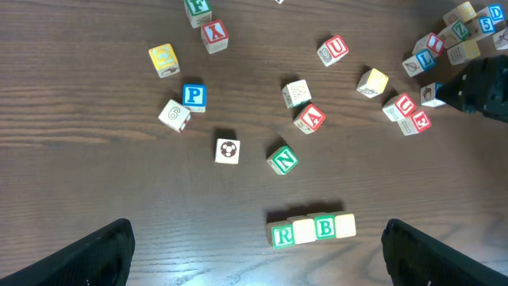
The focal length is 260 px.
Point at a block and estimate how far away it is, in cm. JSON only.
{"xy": [163, 56], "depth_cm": 33.9}
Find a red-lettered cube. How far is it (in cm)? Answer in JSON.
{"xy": [311, 117], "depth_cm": 36.7}
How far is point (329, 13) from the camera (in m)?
0.431
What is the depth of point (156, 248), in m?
0.337
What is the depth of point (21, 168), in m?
0.319
